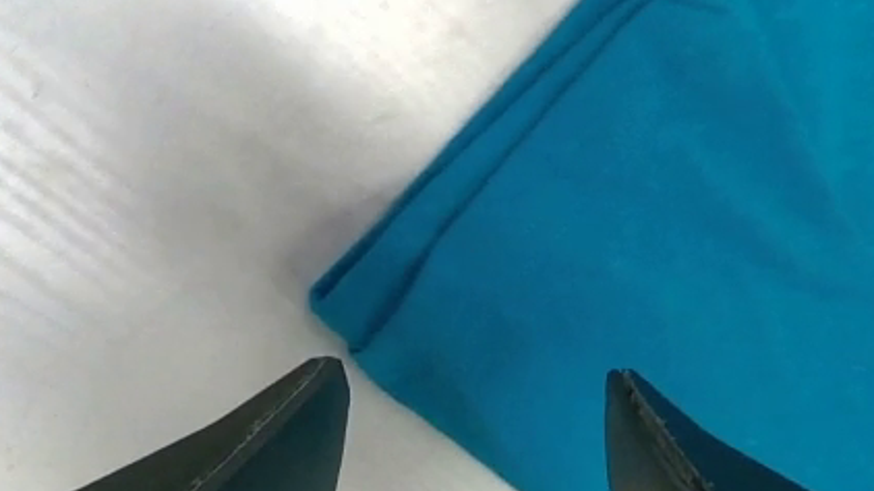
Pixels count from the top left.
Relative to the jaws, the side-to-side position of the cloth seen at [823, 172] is 3.5 inches to the right.
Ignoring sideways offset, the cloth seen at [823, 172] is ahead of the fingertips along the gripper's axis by 3.1 inches.
